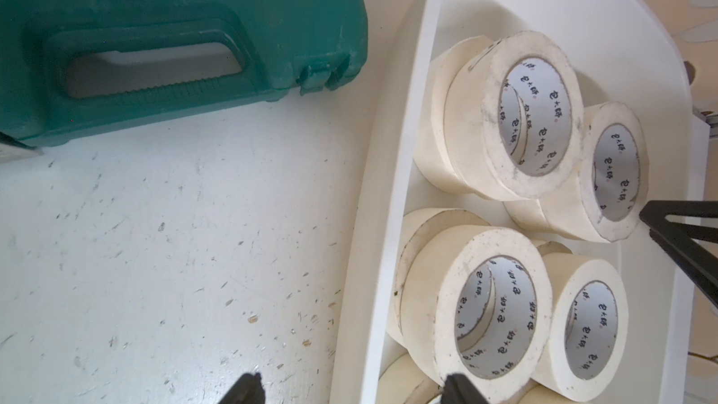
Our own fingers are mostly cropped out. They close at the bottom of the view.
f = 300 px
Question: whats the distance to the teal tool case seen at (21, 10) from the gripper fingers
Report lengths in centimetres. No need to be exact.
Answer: approximately 19cm

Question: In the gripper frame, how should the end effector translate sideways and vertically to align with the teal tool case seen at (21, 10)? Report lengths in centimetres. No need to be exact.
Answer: left 13cm; up 10cm

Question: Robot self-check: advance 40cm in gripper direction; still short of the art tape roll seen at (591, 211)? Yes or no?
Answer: no

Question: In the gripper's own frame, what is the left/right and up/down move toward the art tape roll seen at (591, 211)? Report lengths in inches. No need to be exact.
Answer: right 8in; down 1in

